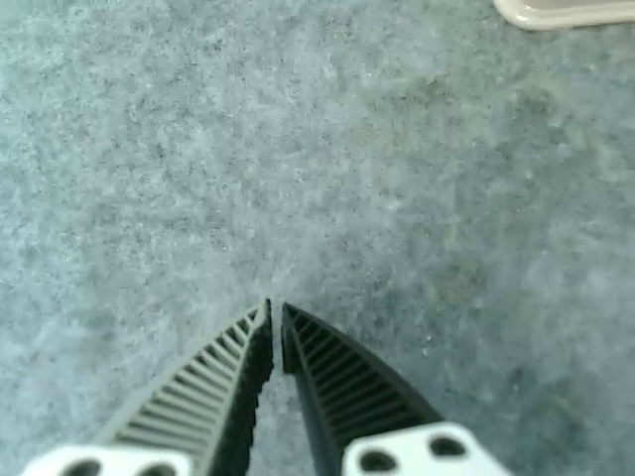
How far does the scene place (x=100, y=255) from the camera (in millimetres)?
165

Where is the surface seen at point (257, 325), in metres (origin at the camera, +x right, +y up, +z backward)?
(-0.016, -0.023, -0.119)

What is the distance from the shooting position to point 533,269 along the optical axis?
14.7 centimetres

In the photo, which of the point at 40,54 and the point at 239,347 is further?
the point at 40,54

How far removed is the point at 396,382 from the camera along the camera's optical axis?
3.67 inches

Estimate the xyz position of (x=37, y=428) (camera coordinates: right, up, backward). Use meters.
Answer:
(-0.094, -0.063, -0.151)

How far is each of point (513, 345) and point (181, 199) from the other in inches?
4.95

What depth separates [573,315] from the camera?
0.143 m

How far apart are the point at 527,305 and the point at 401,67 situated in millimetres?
95

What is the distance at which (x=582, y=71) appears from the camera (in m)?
0.156

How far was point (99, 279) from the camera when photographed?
163 millimetres

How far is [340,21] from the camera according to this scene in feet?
0.566

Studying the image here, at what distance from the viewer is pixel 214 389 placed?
95 mm

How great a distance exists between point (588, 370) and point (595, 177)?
6.3cm

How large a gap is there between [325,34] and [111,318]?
0.132m

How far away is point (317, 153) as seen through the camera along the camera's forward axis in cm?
16.4

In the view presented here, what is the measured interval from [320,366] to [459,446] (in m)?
0.035

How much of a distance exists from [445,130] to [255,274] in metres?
0.085

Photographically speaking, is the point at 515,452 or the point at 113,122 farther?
the point at 113,122

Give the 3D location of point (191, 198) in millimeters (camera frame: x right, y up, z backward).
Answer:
(-46, 16, -167)
